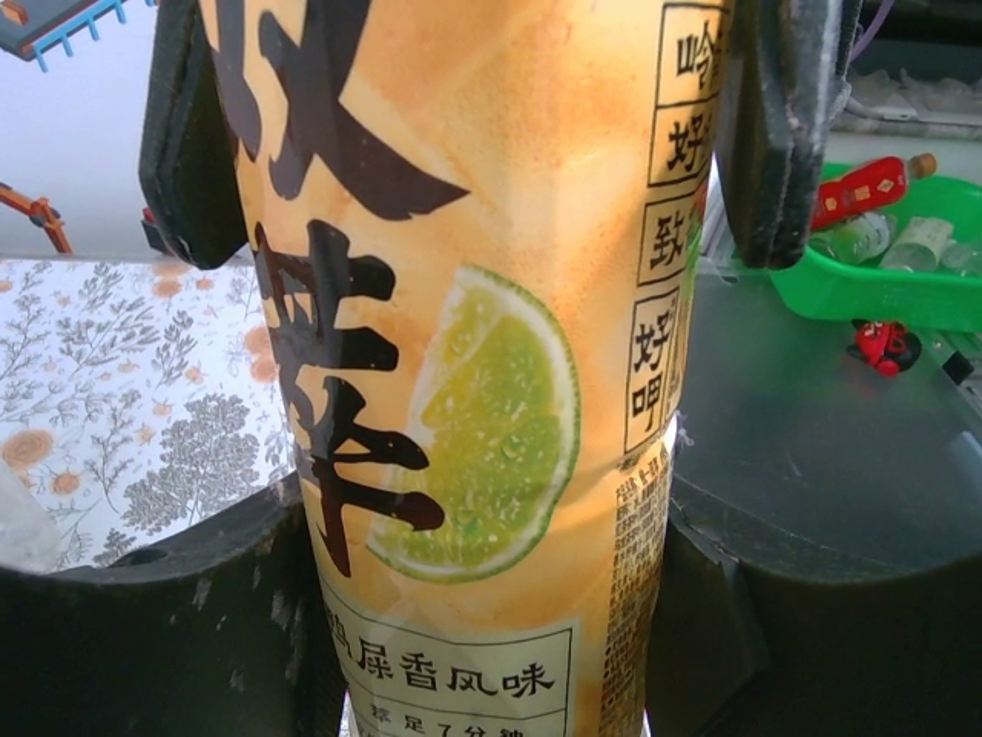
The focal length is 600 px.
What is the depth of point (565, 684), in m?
0.08
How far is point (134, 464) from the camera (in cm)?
49.6
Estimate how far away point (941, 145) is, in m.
0.78
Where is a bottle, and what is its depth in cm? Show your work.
Location: (875, 185)
Opposite edges: (863, 164), (878, 207)
Apparent size = sqrt((878 - 863)^2 + (207 - 164)^2) = 46 px
True size ≈ 6.0 cm
Distance from the camera = focal length * true size / apparent size = 600 * 6.0 / 46 = 78.3 cm
